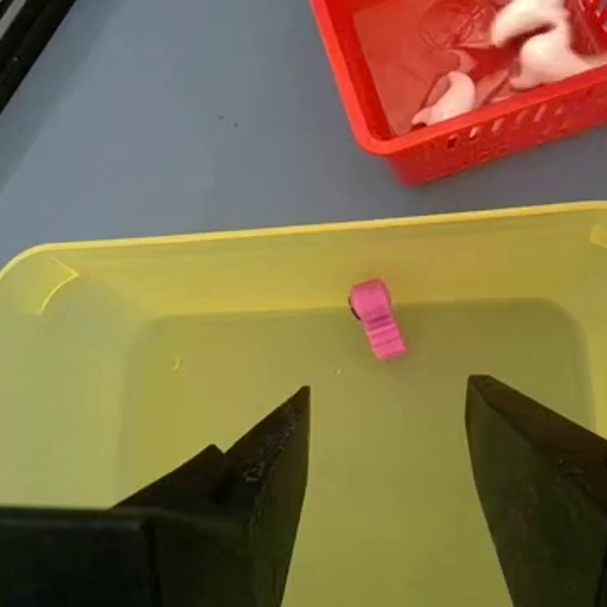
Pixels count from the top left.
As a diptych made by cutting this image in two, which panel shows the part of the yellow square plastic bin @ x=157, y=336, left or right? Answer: left
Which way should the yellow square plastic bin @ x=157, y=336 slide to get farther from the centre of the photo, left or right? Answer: left
